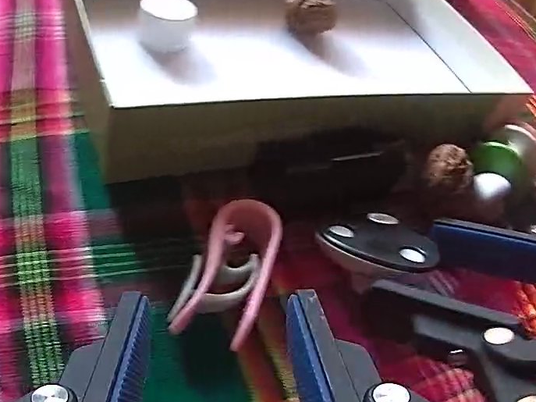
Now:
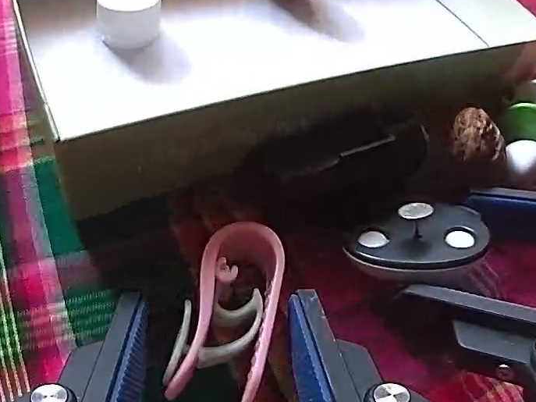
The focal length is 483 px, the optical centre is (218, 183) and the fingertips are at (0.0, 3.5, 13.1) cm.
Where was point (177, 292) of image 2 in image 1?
[188, 252]
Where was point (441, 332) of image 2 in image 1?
[402, 319]
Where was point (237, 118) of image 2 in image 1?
[254, 117]
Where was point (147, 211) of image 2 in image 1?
[168, 186]
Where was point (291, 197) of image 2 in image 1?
[288, 189]
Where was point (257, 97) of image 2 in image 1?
[273, 102]
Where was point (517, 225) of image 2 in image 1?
[473, 250]
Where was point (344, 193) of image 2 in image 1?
[333, 192]
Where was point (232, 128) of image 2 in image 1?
[249, 124]
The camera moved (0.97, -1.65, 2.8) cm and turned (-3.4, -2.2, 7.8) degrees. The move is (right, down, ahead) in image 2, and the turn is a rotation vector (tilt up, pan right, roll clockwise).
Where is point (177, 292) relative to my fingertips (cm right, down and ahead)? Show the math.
Same point in image 1: (188, 252)
Lens distortion: small
With the camera's turn undone = (188, 252) rotated by (3.4, 2.2, -7.8) degrees = (214, 225)
Disparity in y = 225 − 292 = -67 px
Pixels from centre = 225 − 183 = 42 px
Depth = (focal length × move down − pixels from centre × move ahead) / disparity = (483 × (-1.65) − 42 × 2.8) / (-67) = (-796.95 − 117.6) / (-67) = -914.55 / (-67) = 13.6 cm
Right of the camera = (x − centre x) × depth / focal length = (177 − 218) × 13.6 / 483 = -1.2 cm
Down from the camera = (y − centre y) × depth / focal length = (292 − 183) × 13.6 / 483 = 3.1 cm
From the fingertips = (right, down, depth) − fingertips = (-1.2, 3.1, 13.6) − (0.0, 3.5, 13.1) = (-1.2, -0.4, 0.5) cm
Between the fingers? maybe
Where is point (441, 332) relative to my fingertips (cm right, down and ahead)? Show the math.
Same point in image 1: (402, 319)
Lens distortion: too large to triangulate
Depth by eye ≈ 11.7 cm
Right of the camera ≈ 6.1 cm
Down from the camera ≈ 4.0 cm
From the fingertips = (right, down, depth) − fingertips = (6.1, 4.0, 11.7) − (0.0, 3.5, 13.1) = (6.1, 0.5, -1.4) cm
Between the fingers? no
